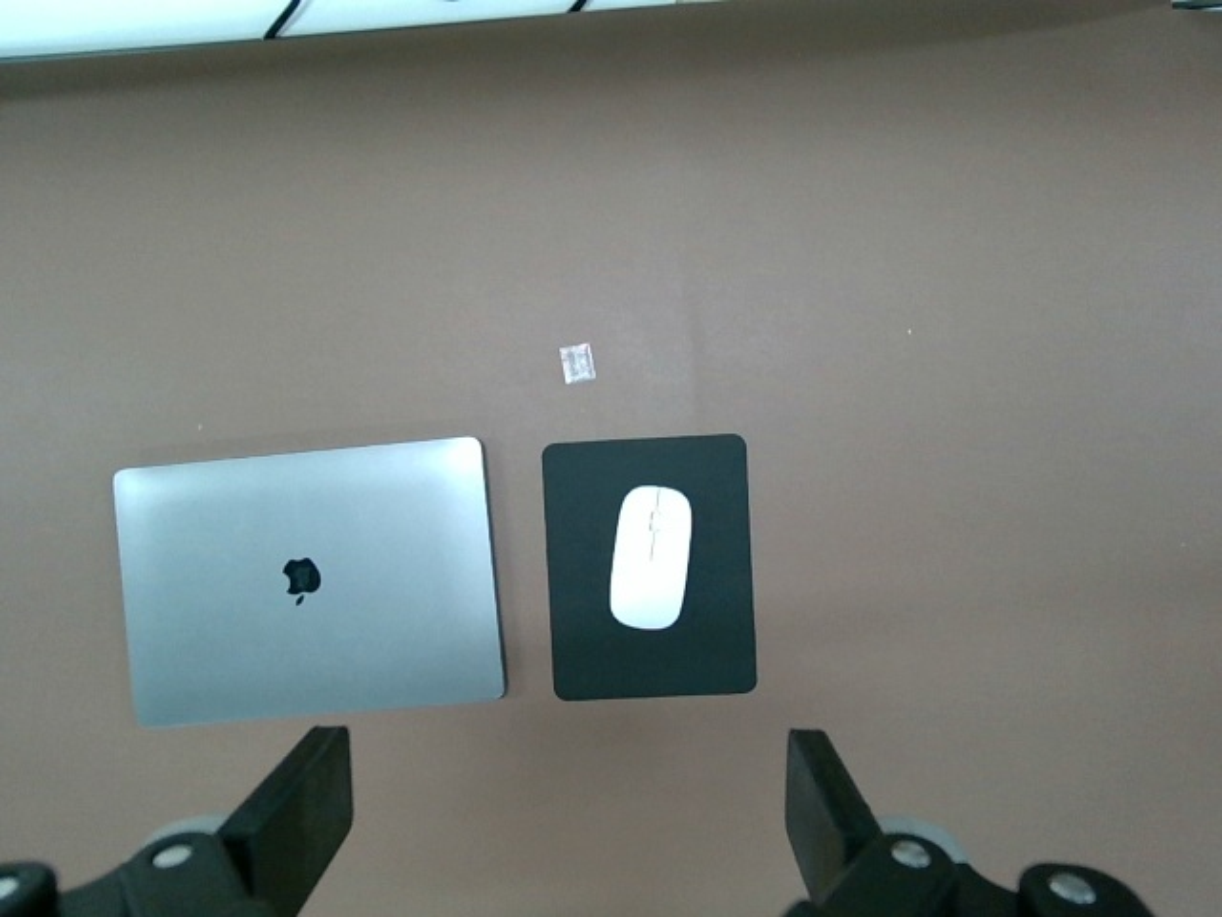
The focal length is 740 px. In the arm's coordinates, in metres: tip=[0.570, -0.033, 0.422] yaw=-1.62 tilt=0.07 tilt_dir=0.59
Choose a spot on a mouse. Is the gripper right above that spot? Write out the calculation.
Mouse: at (650, 558)
Spot straight below the gripper: (628, 529)
Error right in the image ≈ 0.016 m
Error up in the image ≈ -0.022 m
Image right, in the arm's axes = (cos(yaw), sin(yaw)) = (cos(-1.62), sin(-1.62)) = (-0.049, -0.999)
Image up, in the arm's axes = (-sin(yaw), cos(yaw)) = (0.999, -0.049)
Move = error right * image right + error up * image up = 0.016 * (-0.049, -0.999) + (-0.022) * (0.999, -0.049) = (-0.023, -0.015) m
Target = tip + move = (0.570, -0.033) + (-0.023, -0.015) = (0.547, -0.048) m
Distance to move = sqrt((-0.023)^2 + (-0.015)^2) = 0.027 m
Lined up (within 0.02 m)? 0.027 >= 0.02, so no
